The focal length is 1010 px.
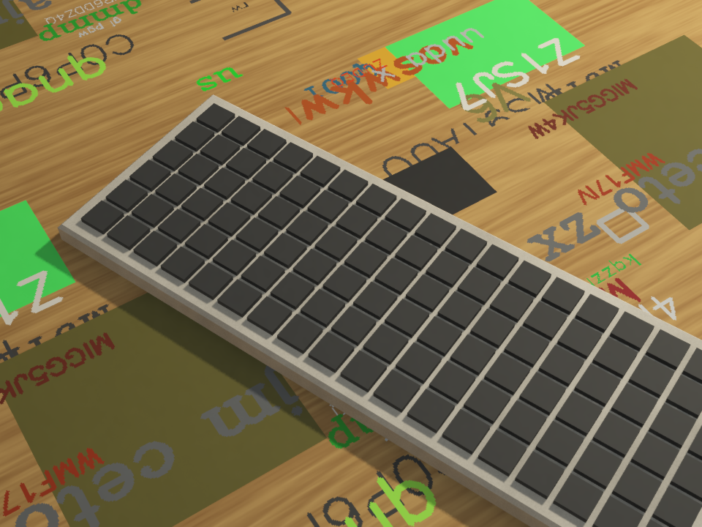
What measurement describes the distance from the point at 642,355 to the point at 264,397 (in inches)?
7.28

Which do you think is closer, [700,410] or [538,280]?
[700,410]

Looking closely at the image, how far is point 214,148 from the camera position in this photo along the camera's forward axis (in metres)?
0.58

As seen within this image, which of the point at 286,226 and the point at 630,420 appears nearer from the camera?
the point at 630,420

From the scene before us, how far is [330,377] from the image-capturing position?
1.585 feet

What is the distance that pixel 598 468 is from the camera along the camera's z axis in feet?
1.47

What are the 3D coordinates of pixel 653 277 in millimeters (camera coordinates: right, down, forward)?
(161, 8, 539)

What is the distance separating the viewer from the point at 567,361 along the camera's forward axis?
485mm

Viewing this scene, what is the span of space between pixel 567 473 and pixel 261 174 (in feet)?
0.77

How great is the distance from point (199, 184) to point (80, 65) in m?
0.15

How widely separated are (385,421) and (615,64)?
0.31m

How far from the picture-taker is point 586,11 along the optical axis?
0.68 meters

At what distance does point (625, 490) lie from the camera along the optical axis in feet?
1.45

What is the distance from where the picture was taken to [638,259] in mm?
547

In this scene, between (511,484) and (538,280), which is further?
(538,280)

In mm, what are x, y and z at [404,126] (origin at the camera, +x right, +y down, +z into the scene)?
(32, -82, 611)

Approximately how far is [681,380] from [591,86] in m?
0.23

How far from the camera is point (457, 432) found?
1.512 feet

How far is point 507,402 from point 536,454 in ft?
0.10

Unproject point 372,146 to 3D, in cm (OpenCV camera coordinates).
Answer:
(1.3, -7.0, 60.1)

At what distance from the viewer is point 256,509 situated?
0.46 metres
